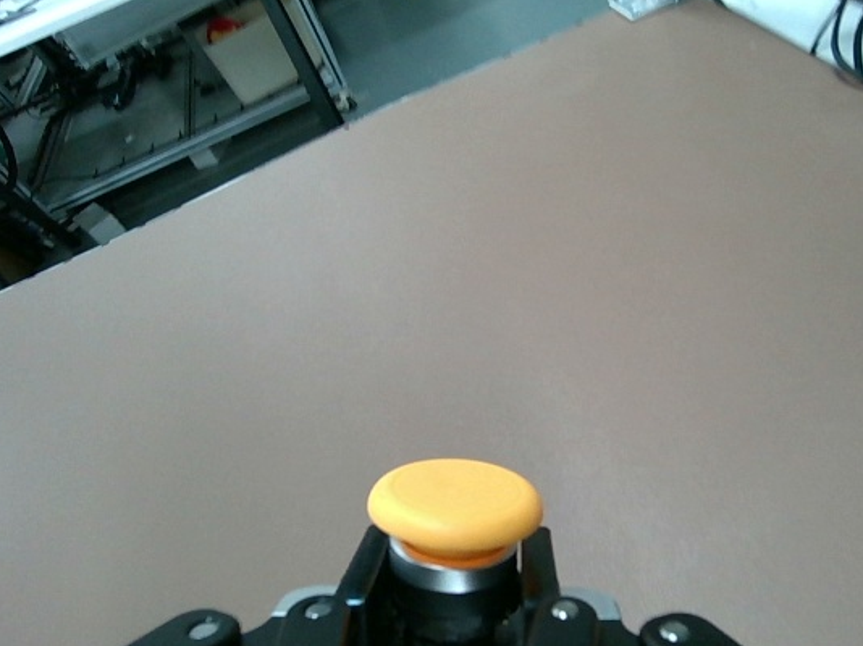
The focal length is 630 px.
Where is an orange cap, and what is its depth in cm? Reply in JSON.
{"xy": [456, 512], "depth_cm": 12.1}
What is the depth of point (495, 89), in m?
0.57
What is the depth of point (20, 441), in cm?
45.1
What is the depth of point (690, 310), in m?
0.36
